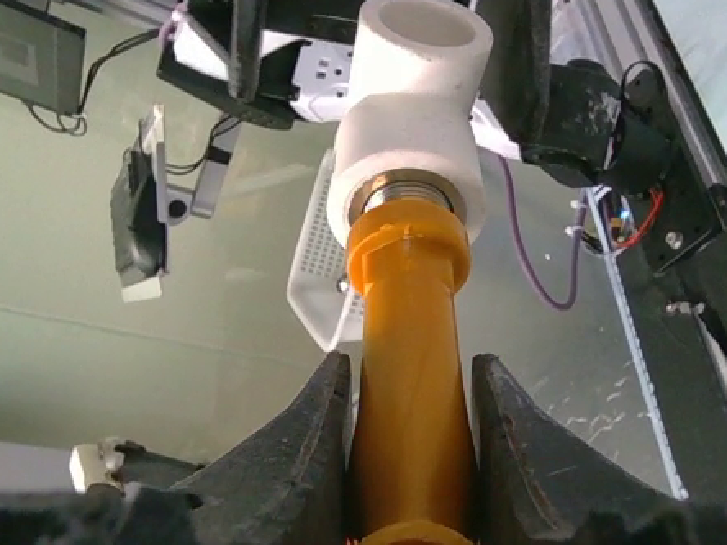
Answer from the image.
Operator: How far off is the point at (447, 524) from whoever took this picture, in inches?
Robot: 4.0in
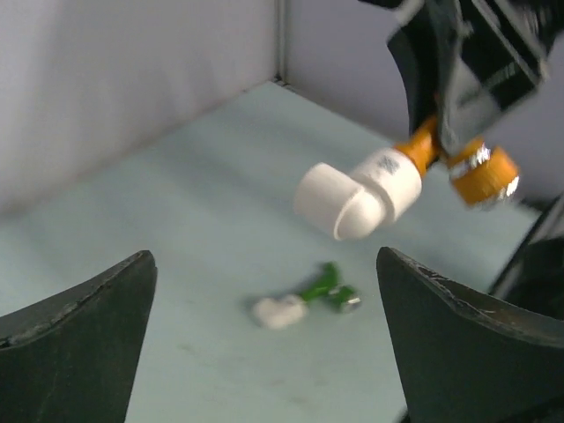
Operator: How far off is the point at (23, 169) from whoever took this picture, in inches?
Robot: 26.5in
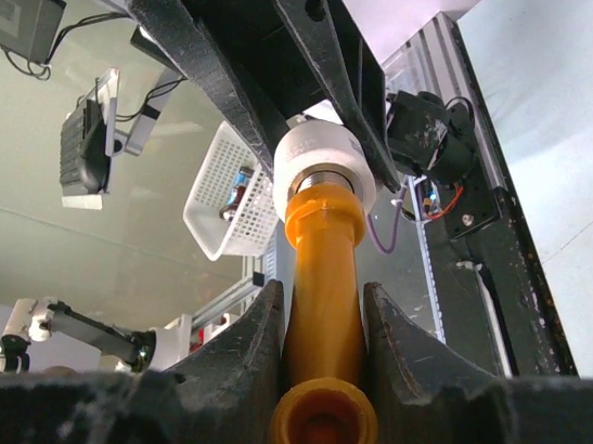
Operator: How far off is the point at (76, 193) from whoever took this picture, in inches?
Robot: 30.8in
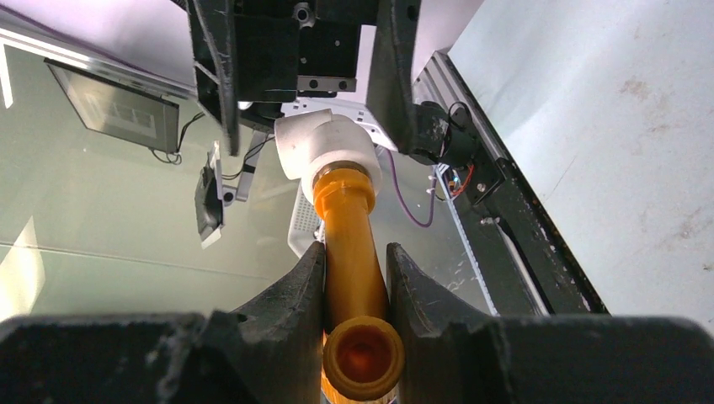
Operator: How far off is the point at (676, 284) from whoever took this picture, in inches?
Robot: 13.3in
